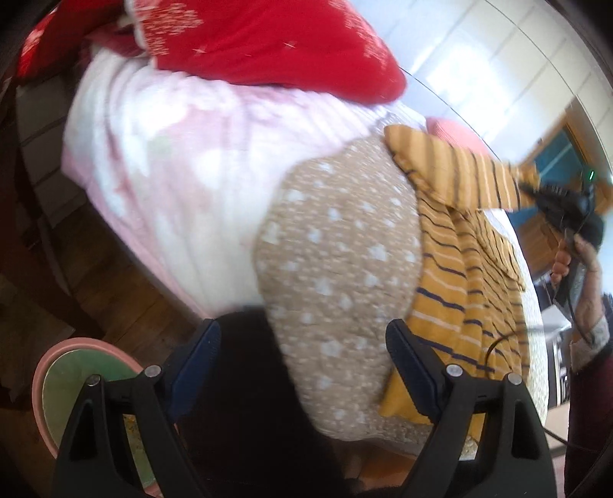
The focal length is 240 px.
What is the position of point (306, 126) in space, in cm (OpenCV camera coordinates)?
(0.4, -17.7, 28.7)

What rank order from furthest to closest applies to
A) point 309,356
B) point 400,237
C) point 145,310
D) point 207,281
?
point 145,310 → point 207,281 → point 400,237 → point 309,356

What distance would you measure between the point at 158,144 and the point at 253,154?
10.4 cm

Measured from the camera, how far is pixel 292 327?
166 mm

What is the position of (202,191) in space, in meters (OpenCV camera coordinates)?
(-0.091, -0.058, 0.192)

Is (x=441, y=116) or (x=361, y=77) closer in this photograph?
(x=361, y=77)

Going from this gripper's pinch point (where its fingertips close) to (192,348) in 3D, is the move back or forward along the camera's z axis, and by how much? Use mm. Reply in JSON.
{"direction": "back", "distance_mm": 50}

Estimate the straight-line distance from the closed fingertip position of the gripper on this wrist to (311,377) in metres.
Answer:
0.063

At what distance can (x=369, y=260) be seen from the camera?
0.197 meters

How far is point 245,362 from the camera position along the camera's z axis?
180 millimetres

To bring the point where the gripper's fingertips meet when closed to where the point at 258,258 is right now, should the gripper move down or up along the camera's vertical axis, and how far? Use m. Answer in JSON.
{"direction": "up", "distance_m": 0.033}

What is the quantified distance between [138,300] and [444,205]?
716mm

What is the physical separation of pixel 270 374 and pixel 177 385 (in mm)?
125

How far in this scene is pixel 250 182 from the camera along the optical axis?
19.1 cm

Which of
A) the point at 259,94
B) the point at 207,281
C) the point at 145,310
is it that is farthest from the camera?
the point at 145,310

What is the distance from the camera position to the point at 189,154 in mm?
185

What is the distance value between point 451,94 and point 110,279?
2617 mm

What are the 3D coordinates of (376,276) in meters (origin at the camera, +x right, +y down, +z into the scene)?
(0.063, 0.017, 0.196)

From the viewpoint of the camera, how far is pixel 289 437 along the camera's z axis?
0.152 meters

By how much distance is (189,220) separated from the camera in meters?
0.212

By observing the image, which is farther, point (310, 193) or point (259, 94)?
point (259, 94)

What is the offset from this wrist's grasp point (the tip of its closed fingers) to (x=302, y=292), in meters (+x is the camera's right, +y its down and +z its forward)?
(0.000, -0.008, 0.041)

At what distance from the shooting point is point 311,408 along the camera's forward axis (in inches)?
6.19

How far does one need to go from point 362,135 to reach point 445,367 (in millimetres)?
381

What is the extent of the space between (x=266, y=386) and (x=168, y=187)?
211mm

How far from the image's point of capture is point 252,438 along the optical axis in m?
0.146
